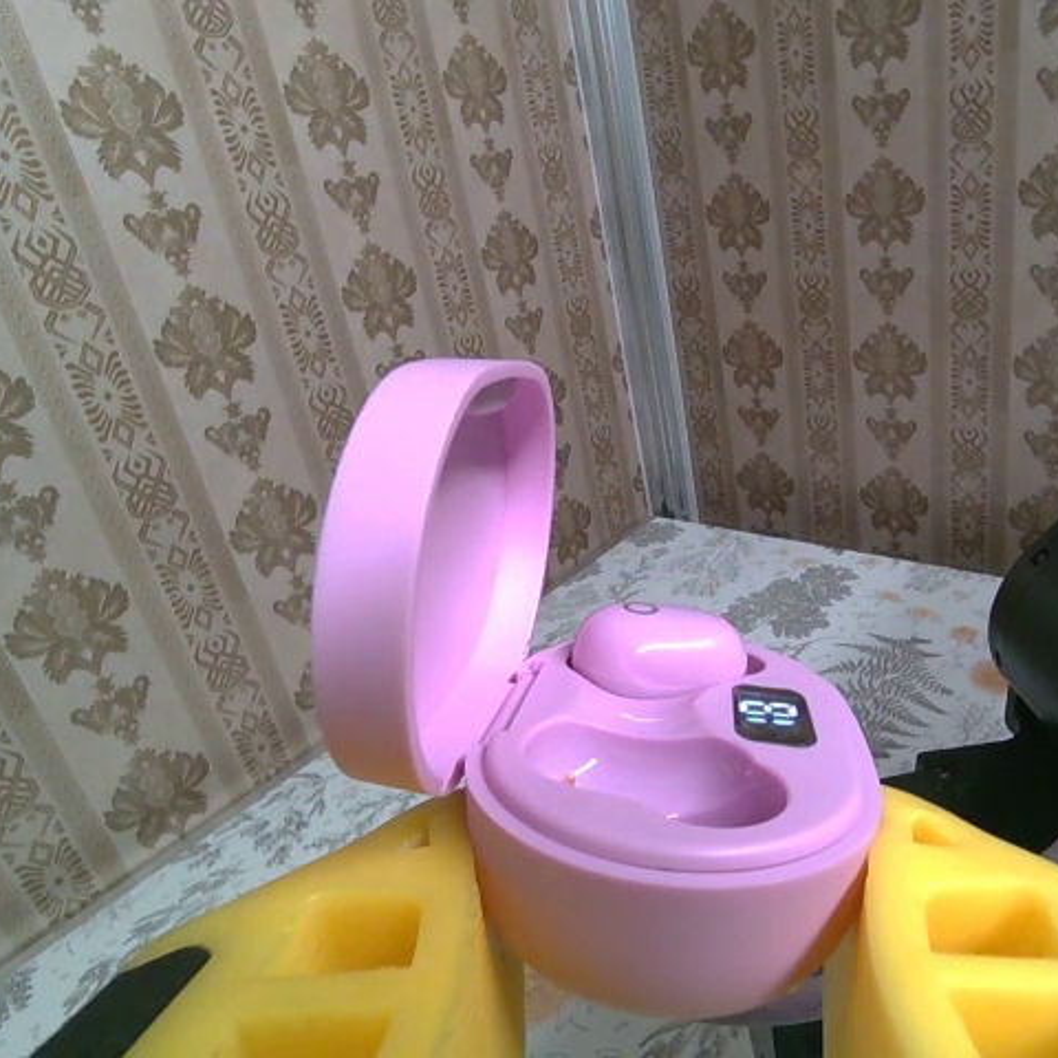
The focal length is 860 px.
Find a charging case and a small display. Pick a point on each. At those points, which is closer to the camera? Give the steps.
Charging case: at (673, 847), depth ≈ 6.5 cm
Small display: at (770, 715), depth ≈ 9.1 cm
Compare the depths: 6.5 < 9.1
Closer: charging case
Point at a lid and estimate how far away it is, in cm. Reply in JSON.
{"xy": [437, 633], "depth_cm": 8.7}
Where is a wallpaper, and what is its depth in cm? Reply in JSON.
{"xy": [228, 210], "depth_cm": 55.9}
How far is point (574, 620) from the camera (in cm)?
75.2
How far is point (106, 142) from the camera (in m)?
0.499
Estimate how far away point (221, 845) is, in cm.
55.5
